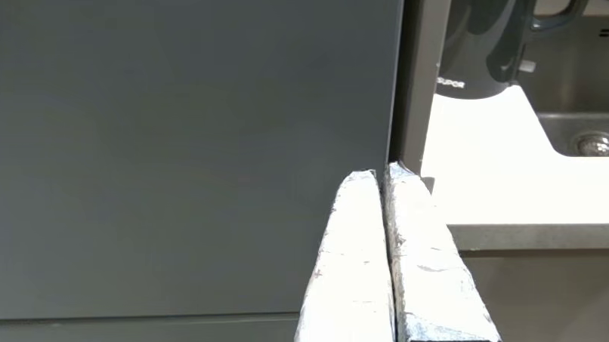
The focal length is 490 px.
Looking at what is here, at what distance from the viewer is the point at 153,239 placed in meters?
0.39

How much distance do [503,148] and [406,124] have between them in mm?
200

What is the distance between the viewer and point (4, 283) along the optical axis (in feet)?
1.39

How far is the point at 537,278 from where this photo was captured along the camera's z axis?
1.815 feet

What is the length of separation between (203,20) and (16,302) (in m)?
0.33

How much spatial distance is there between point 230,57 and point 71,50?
0.09m

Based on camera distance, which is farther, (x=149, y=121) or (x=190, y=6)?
(x=149, y=121)

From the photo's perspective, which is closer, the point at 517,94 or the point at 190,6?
the point at 190,6

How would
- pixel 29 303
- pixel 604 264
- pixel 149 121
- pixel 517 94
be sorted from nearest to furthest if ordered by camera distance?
pixel 149 121, pixel 29 303, pixel 604 264, pixel 517 94

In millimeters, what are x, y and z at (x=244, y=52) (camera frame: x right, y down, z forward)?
(-33, -65, 280)

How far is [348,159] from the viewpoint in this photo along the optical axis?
330 mm

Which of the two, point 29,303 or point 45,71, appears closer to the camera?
point 45,71

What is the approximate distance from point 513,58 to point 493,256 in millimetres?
255

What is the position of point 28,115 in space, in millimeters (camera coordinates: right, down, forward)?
(-164, -33, 308)

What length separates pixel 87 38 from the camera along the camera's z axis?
0.906 ft

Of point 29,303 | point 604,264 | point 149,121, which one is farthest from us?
point 604,264

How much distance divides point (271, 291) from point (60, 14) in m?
0.27

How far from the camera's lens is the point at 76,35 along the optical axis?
0.28 m

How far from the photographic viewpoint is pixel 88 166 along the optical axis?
1.099ft

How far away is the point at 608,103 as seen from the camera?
94.9 centimetres

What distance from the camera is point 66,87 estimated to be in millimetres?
296

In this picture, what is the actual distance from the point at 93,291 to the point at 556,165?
1.598ft

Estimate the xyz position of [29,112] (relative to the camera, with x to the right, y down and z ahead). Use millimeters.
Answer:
(-163, -34, 306)
